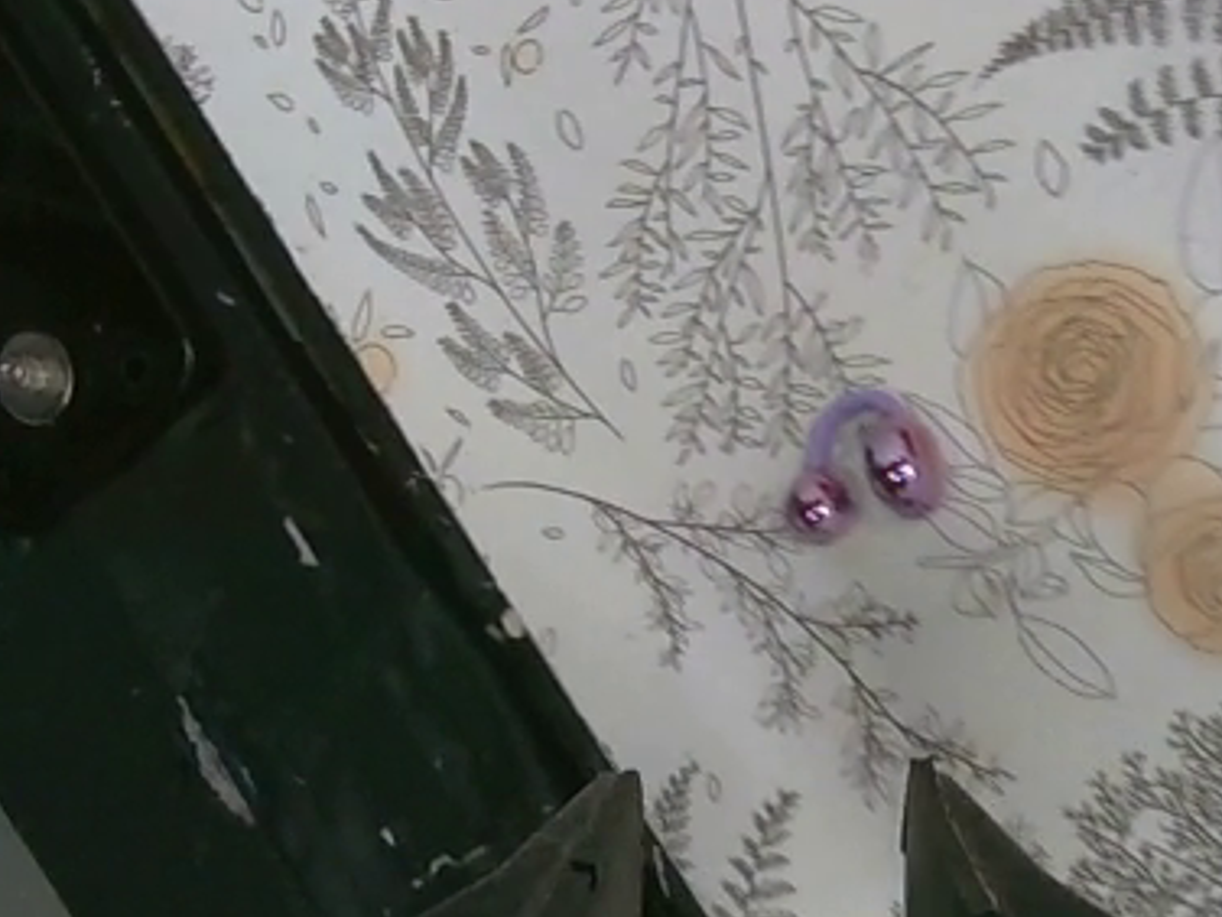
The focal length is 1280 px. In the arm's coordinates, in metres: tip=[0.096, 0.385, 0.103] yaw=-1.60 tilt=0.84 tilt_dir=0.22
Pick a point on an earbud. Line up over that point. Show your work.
Earbud: pixel (901, 460)
Going straight down, the gripper lands at: (907, 714)
Offset right in the picture: about 0.002 m
Offset up in the picture: about 0.045 m
Picture right, in the arm's axes = (cos(yaw), sin(yaw)) = (cos(-1.60), sin(-1.60)) = (-0.029, -1.000)
Picture up, in the arm's axes = (-sin(yaw), cos(yaw)) = (1.000, -0.029)
Move = offset right * picture right + offset up * picture up = 0.002 * (-0.029, -1.000) + 0.045 * (1.000, -0.029) = (0.045, -0.003) m
Goal = tip + move = (0.096, 0.385) + (0.045, -0.003) = (0.141, 0.382) m
Distance to move = sqrt(0.045^2 + (-0.003)^2) = 0.045 m
Lined up before the move (within 0.02 m)? 0.045 >= 0.02, so no
